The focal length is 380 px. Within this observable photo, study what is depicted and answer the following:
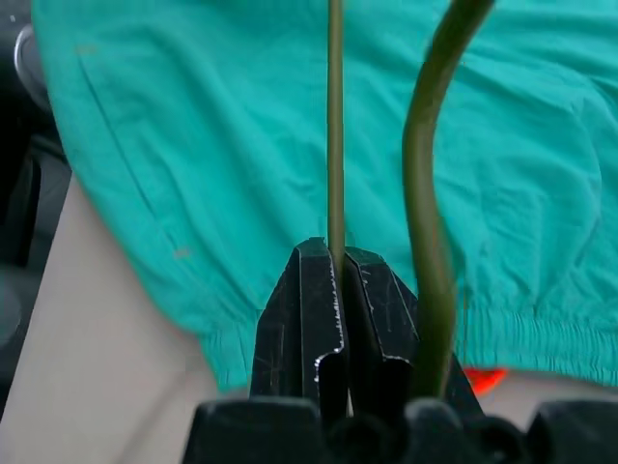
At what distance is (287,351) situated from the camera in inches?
2.42

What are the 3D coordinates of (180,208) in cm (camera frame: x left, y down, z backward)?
(6.2, -1.1, -18.5)

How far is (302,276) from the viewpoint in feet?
0.243

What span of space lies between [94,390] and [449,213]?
18.5cm

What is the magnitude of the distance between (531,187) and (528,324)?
7.3 centimetres

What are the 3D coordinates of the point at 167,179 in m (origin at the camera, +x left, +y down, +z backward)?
(0.070, -0.026, -0.191)

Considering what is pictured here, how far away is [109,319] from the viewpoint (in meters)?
0.179

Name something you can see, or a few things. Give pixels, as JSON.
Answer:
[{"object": "wire", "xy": [335, 116]}]

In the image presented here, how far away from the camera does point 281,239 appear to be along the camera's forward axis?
18.4 cm

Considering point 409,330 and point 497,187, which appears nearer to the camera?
point 409,330

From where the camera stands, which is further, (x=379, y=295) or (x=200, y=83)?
(x=200, y=83)

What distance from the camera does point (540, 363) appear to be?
0.173 m

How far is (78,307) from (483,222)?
200 mm

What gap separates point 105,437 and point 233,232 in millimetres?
106

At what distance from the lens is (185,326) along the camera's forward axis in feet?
0.525

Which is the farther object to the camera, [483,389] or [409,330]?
[483,389]

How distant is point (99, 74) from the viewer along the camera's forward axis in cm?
20.7

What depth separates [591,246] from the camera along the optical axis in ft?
0.632
